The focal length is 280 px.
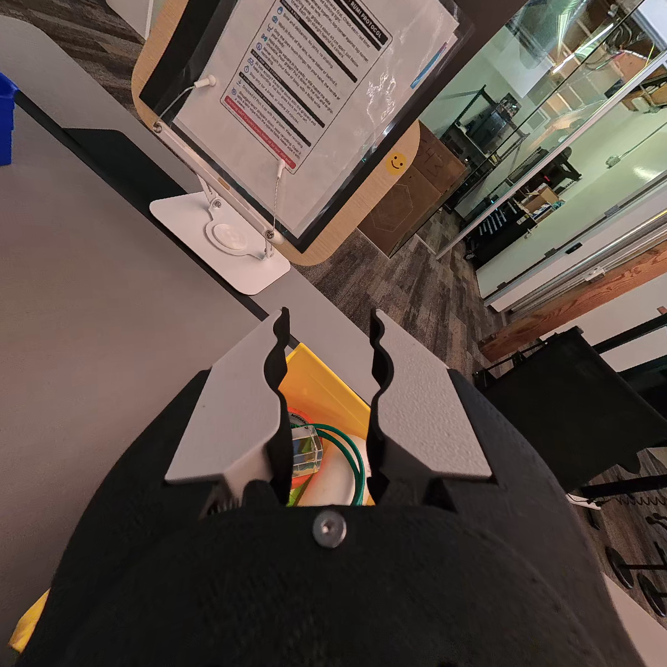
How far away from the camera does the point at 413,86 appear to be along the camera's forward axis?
318 mm

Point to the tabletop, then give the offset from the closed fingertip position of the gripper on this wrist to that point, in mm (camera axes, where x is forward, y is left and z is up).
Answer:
[72, 288], offset (176, 306, 39)

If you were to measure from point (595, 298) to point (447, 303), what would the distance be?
119.4cm

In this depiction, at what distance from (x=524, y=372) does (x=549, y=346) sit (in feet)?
0.275

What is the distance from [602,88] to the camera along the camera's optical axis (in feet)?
9.799

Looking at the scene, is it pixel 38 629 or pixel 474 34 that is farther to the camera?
pixel 474 34

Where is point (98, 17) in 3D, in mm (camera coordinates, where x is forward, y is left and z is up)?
(2120, 1778, 2394)

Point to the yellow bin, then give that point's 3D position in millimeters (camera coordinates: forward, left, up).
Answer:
(324, 382), at (367, 11, -64)

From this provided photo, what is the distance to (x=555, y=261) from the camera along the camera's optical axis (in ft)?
10.852

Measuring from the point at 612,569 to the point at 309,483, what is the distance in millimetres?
3155

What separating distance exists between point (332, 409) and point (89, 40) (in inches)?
120.69

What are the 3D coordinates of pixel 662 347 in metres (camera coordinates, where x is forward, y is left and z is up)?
(3.338, -3.922, -0.168)

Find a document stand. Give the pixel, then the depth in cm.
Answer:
(231, 245), 51.1 cm

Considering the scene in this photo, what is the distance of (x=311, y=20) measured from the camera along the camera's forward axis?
31.3 centimetres

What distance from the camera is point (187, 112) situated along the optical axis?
0.359 metres

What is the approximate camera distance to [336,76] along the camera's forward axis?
0.325m

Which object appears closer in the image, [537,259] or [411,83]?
[411,83]

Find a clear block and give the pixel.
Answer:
[303, 451]

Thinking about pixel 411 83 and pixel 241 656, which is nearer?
pixel 241 656

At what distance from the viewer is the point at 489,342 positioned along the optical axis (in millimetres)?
2809

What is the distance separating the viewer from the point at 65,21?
1.843 metres
